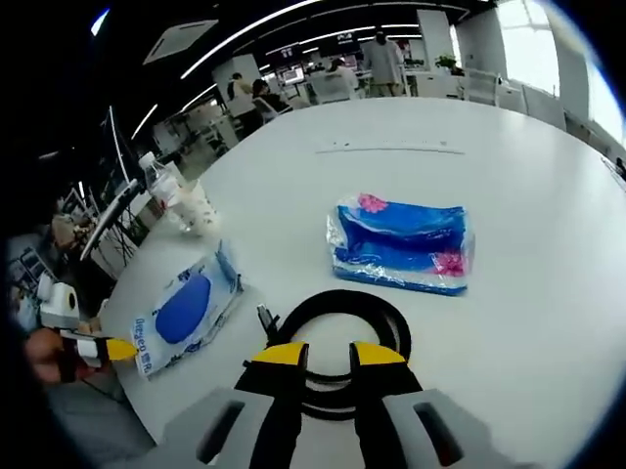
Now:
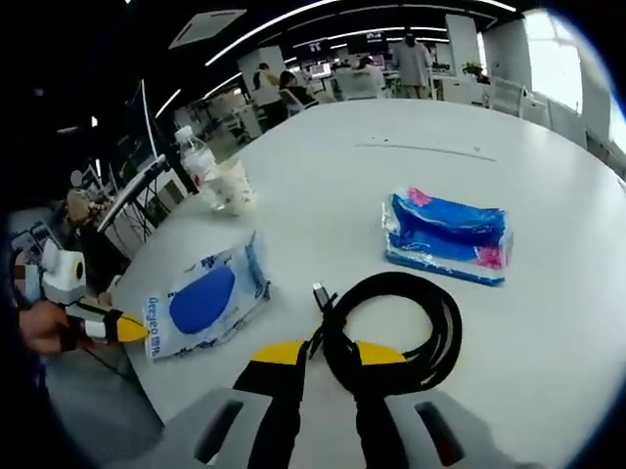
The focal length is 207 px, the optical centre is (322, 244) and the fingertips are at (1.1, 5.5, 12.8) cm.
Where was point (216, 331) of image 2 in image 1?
[201, 332]
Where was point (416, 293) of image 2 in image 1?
[362, 310]
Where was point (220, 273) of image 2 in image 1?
[196, 282]
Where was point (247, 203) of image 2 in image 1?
[210, 224]
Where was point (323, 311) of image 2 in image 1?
[267, 332]
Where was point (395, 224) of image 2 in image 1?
[342, 237]
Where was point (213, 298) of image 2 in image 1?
[193, 306]
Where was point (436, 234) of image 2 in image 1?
[388, 244]
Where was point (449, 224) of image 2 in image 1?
[400, 232]
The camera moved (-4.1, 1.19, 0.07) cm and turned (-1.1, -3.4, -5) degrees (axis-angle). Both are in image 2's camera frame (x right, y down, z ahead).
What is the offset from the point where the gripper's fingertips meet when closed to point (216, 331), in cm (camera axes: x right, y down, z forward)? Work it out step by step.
In image 1: (201, 332)
Lens distortion: too large to triangulate
Estimated depth ≈ 17.9 cm
Right of the camera ≈ -10.9 cm
Down from the camera ≈ 9.0 cm
Offset = (right, down, depth) − fingertips = (-10.9, 9.0, 17.9) − (1.1, 5.5, 12.8) = (-12.0, 3.5, 5.1) cm
Between the fingers? no
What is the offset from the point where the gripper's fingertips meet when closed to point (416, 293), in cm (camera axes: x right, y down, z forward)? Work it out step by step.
In image 1: (362, 310)
Lens distortion: too large to triangulate
Estimated depth ≈ 15.8 cm
Right of the camera ≈ 7.8 cm
Down from the camera ≈ 4.1 cm
Offset = (right, down, depth) − fingertips = (7.8, 4.1, 15.8) − (1.1, 5.5, 12.8) = (6.7, -1.4, 3.0) cm
Between the fingers? no
